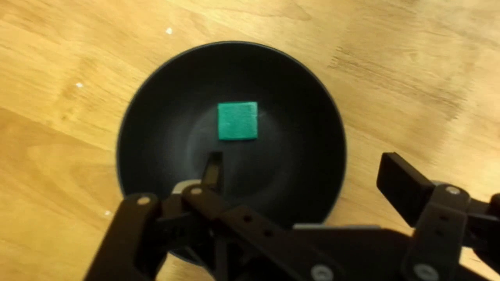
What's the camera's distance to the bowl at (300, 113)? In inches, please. Around 9.9 in.
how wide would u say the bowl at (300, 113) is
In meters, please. About 0.168 m across.
